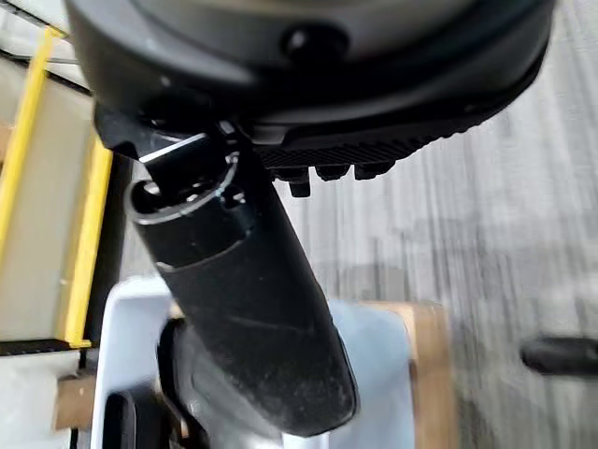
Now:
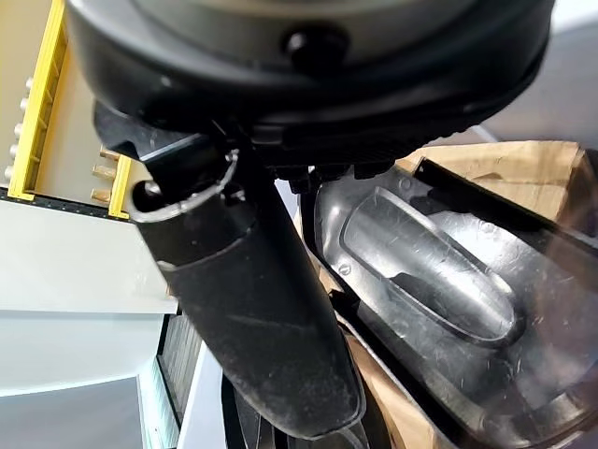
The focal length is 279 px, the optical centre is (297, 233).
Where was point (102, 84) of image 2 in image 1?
on the gripper
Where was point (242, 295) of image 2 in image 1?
on the gripper
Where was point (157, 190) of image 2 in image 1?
on the gripper
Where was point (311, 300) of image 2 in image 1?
on the gripper
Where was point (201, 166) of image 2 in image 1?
on the gripper
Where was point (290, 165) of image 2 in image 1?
on the gripper
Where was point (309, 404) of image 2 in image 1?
on the gripper
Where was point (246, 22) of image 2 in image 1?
on the gripper
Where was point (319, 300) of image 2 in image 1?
on the gripper
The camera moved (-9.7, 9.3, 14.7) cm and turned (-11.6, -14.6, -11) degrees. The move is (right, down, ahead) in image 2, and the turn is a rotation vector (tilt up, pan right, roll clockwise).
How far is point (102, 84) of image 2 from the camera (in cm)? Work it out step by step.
In image 1: it moves with the camera, so can't triangulate
Estimated depth ≈ 5.1 cm
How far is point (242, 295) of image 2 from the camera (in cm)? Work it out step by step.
In image 1: it moves with the camera, so can't triangulate
Estimated depth ≈ 5.7 cm
